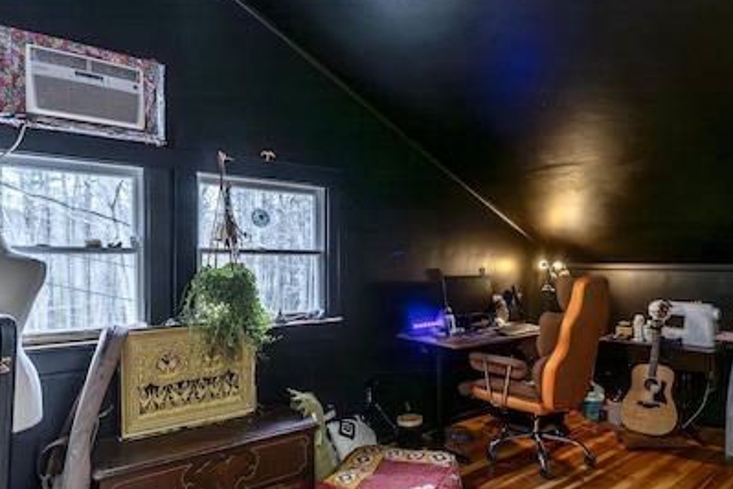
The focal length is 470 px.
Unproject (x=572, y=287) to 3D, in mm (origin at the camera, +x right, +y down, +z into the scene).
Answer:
(1253, 271, 2747)

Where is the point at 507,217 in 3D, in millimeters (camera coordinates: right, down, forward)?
(1337, -231, 4334)

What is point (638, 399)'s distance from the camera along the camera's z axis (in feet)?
10.7

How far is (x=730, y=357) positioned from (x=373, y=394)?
2.73 metres

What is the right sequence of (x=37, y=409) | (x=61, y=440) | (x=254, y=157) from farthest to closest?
(x=254, y=157) > (x=61, y=440) > (x=37, y=409)

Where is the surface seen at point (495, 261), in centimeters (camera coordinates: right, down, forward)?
(120, 18, 427)

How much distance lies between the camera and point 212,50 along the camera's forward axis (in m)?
2.85

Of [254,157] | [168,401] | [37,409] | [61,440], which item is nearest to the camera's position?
[37,409]

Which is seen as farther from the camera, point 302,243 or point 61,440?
point 302,243

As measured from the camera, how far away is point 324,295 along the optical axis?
10.6 feet

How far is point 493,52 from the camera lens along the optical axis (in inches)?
103

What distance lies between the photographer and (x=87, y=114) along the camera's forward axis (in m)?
2.38

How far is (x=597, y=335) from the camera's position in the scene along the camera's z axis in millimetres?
2820

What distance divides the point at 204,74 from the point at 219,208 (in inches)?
30.0

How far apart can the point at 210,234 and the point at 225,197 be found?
23 centimetres

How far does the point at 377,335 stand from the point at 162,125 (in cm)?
193

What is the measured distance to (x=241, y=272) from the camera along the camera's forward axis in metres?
2.52

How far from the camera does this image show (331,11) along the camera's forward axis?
281 cm

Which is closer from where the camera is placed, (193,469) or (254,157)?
(193,469)

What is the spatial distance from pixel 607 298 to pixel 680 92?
3.98 ft

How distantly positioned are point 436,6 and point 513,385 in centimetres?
226

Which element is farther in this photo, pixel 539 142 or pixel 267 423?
pixel 539 142

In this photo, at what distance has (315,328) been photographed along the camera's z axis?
309cm
